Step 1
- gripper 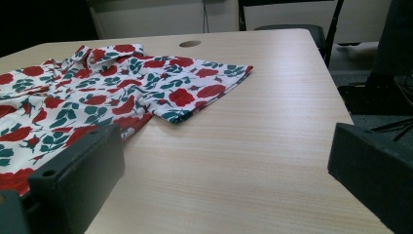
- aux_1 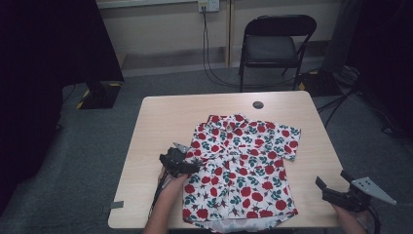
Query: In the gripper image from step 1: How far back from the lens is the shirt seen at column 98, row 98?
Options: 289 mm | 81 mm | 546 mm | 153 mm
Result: 289 mm
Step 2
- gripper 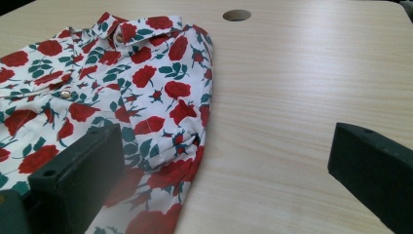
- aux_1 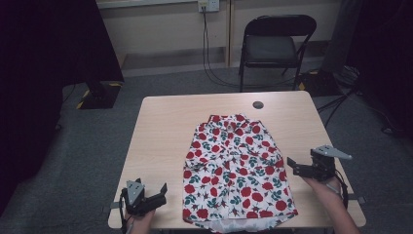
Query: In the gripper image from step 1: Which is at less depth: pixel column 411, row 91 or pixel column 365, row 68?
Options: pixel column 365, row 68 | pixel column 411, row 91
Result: pixel column 411, row 91
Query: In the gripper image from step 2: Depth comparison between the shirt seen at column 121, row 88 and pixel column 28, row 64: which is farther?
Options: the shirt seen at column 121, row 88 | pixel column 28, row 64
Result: pixel column 28, row 64
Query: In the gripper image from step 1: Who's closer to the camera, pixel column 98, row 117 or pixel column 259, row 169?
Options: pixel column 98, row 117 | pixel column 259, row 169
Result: pixel column 259, row 169
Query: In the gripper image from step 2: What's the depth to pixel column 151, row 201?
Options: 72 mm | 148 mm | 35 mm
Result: 148 mm
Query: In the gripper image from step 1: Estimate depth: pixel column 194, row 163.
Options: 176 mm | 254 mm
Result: 176 mm
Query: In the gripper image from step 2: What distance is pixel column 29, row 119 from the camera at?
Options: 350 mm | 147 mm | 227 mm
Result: 227 mm
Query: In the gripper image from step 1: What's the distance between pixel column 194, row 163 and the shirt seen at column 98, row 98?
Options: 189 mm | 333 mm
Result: 189 mm
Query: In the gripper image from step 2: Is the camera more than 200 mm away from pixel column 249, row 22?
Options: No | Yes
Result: Yes
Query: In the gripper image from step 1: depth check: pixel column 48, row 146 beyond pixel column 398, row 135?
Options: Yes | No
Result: No
